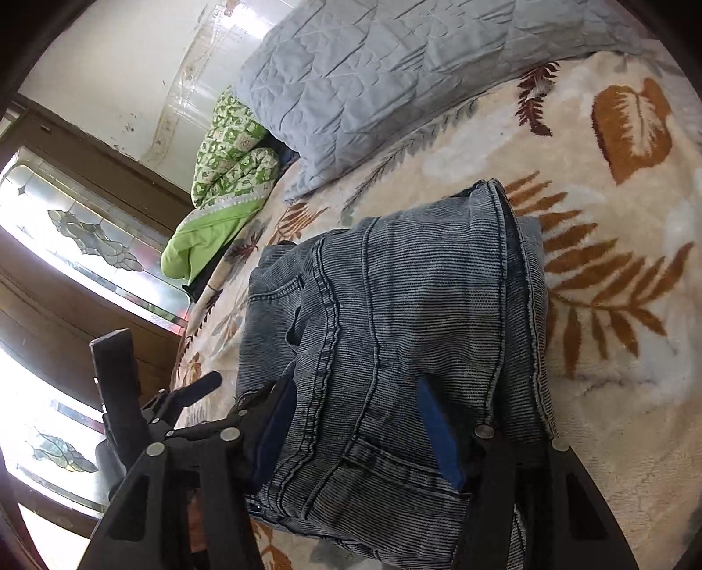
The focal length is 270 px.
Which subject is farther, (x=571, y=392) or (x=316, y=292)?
(x=316, y=292)

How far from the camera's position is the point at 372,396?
130 mm

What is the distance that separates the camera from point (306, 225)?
36.9 centimetres

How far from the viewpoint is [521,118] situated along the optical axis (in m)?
0.171

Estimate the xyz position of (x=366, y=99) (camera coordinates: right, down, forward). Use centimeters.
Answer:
(1.3, -26.1, 26.0)

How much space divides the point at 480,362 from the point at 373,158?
324 millimetres

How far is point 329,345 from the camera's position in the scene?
153mm

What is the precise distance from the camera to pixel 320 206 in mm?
371

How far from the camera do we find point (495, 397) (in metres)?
0.093

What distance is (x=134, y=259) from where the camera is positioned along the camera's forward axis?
81.3cm

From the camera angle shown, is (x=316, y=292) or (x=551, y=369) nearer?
(x=551, y=369)

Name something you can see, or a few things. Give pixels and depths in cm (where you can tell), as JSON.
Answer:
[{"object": "window", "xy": [83, 236]}, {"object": "grey quilted pillow", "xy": [395, 74]}, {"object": "green patterned quilt", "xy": [228, 175], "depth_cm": 51.7}]

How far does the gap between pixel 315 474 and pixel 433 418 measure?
0.218 feet

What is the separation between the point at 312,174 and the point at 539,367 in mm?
384

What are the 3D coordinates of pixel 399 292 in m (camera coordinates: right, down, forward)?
(0.020, -0.008, 0.124)

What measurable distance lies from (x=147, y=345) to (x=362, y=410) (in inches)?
42.00

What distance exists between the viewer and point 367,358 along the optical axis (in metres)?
0.137

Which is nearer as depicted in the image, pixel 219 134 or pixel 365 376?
pixel 365 376
